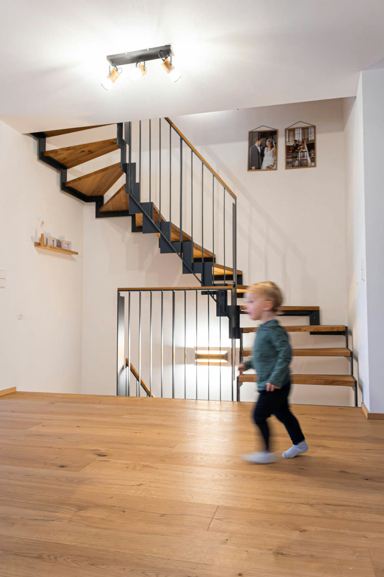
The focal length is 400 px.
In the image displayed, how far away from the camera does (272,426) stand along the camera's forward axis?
97.7 inches

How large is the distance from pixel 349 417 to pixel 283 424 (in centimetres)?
97

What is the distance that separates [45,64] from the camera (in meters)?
2.73

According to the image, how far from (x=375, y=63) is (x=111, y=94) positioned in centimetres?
197

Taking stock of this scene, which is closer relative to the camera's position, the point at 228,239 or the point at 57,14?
the point at 57,14

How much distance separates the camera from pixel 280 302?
6.28 ft

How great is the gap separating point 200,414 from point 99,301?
310cm

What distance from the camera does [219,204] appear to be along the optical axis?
5214 millimetres

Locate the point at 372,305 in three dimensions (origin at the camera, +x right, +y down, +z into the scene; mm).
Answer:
(1233, 113, 2694)

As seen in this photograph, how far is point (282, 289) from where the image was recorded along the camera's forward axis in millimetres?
4893

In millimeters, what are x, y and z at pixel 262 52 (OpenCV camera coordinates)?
(462, -1553, 2604)

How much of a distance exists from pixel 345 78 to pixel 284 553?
9.91ft

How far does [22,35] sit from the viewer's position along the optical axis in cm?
245

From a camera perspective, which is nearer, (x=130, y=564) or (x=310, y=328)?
(x=130, y=564)

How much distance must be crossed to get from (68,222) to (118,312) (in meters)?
2.05

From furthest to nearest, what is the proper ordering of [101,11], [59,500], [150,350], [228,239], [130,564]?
[228,239] → [150,350] → [101,11] → [59,500] → [130,564]

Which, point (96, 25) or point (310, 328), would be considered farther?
point (310, 328)

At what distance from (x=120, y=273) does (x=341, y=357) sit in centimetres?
301

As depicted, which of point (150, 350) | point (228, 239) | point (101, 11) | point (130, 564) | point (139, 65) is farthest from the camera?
point (228, 239)

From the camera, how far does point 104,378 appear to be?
535cm

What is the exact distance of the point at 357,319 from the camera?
3123mm

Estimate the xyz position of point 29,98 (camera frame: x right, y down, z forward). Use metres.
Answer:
(-1.31, -1.53, 3.18)

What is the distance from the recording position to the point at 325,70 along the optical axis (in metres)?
2.81
